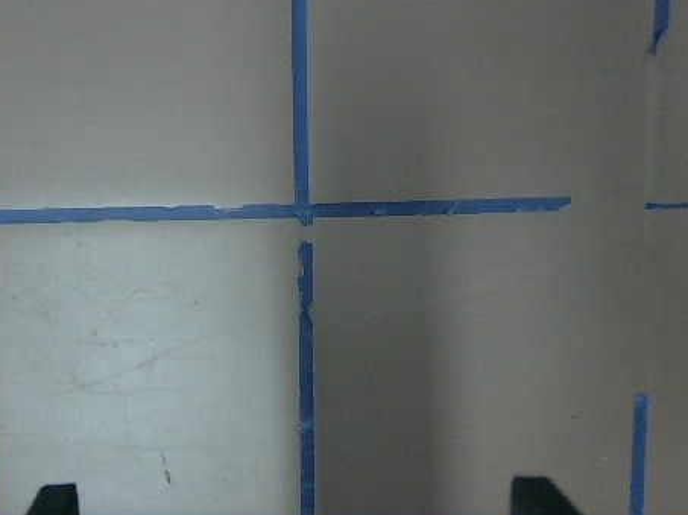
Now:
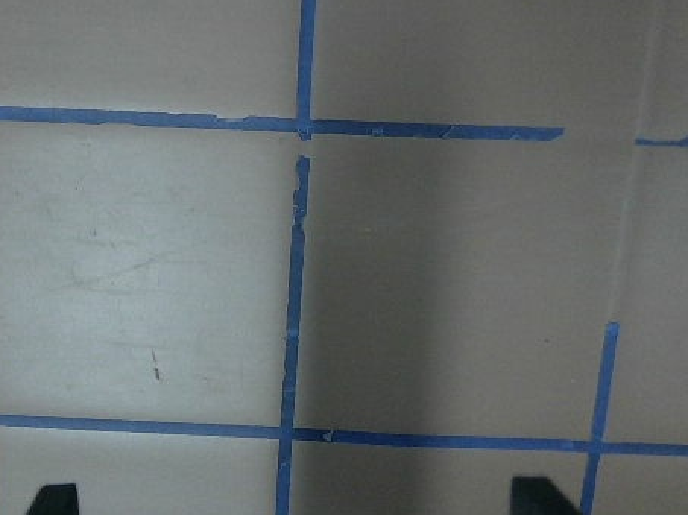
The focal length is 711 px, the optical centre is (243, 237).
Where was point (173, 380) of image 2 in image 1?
[185, 482]
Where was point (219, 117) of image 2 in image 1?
[217, 207]
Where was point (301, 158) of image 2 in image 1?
[303, 244]
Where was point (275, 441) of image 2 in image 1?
out of view
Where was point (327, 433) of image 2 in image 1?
out of view
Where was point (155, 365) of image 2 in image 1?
[165, 468]
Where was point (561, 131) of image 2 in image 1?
[568, 200]
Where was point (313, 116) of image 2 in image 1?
[312, 200]
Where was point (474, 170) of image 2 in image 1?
[482, 246]
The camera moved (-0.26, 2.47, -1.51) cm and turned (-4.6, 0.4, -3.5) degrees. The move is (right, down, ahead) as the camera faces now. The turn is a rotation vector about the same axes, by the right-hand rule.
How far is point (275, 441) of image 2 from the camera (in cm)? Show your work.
In image 1: out of view, so can't triangulate
Depth: about 55.8 cm
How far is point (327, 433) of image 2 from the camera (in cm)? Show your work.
In image 1: out of view, so can't triangulate
Depth: about 55.6 cm
